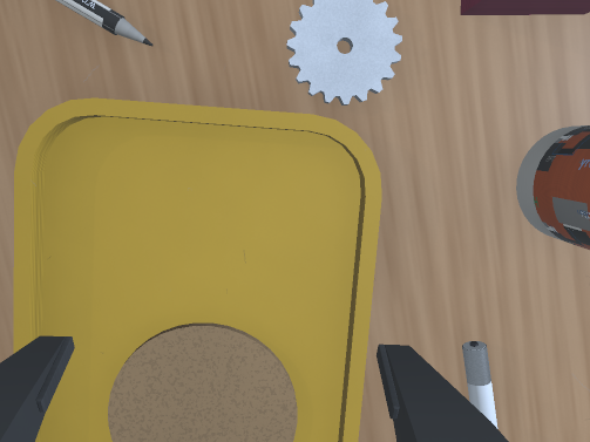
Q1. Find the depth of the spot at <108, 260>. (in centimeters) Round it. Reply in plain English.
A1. Looking through the camera, the spot at <108, 260> is about 22 cm away.

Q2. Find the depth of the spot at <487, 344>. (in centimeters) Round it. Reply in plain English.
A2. Looking through the camera, the spot at <487, 344> is about 24 cm away.

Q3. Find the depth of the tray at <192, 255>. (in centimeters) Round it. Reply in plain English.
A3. Looking through the camera, the tray at <192, 255> is about 22 cm away.

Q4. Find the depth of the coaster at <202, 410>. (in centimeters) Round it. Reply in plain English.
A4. Looking through the camera, the coaster at <202, 410> is about 23 cm away.

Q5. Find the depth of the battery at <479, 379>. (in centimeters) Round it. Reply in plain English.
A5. Looking through the camera, the battery at <479, 379> is about 23 cm away.

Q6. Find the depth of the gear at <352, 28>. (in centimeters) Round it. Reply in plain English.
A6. Looking through the camera, the gear at <352, 28> is about 21 cm away.

